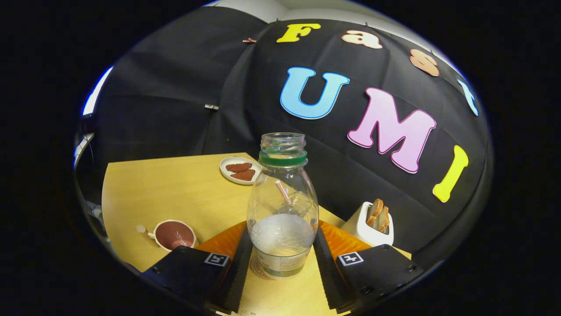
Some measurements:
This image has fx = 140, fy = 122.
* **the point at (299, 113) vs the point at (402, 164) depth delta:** 9 inches
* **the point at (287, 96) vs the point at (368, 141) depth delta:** 7 inches
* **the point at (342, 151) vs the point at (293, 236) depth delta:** 18 inches
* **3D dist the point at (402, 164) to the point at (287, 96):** 25 inches
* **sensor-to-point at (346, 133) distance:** 21 inches
